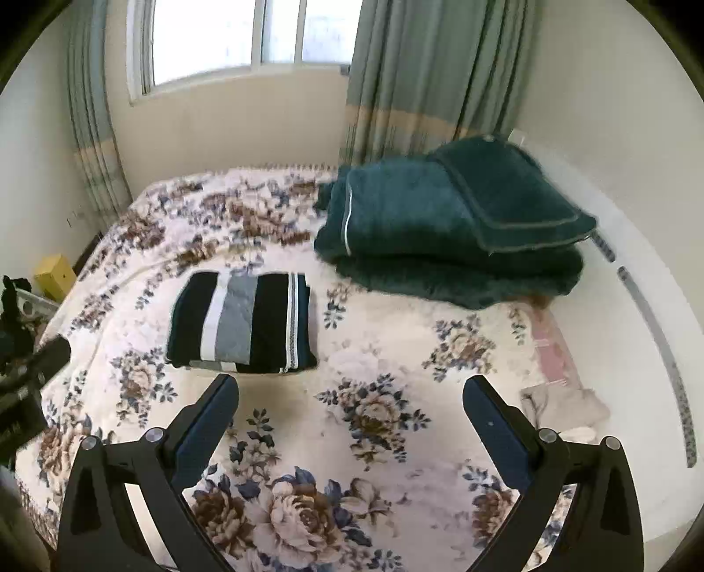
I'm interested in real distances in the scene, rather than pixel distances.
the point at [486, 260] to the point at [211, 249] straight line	32 in.
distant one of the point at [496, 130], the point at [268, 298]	The point at [496, 130].
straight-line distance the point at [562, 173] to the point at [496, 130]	21 in.
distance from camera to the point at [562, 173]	30 in.
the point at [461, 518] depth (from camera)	15 in.
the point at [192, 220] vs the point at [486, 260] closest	The point at [486, 260].
